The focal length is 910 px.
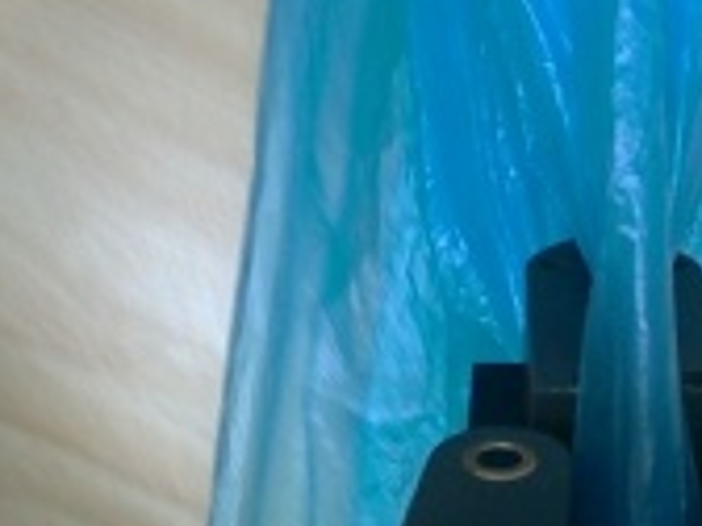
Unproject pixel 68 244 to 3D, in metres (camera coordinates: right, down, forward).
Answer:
(-0.052, -0.004, 0.185)

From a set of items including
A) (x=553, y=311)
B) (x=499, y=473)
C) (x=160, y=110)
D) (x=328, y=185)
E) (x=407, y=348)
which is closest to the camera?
(x=499, y=473)

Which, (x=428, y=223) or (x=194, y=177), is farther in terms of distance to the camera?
(x=194, y=177)

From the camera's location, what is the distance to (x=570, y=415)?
0.080 m

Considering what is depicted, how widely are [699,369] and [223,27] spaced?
143 mm

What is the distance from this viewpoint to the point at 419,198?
0.161 metres

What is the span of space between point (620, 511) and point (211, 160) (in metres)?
0.125

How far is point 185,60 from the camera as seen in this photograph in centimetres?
19.6

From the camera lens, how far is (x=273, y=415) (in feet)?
0.502

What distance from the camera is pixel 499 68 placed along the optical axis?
0.159m

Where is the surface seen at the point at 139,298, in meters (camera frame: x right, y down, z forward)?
(-0.037, 0.006, 0.176)

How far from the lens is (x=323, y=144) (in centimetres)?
17.4

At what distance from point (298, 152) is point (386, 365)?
4.9 centimetres

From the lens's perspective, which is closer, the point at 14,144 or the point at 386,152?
the point at 386,152

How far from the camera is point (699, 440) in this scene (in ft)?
0.251

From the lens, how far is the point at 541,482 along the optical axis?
0.068 metres
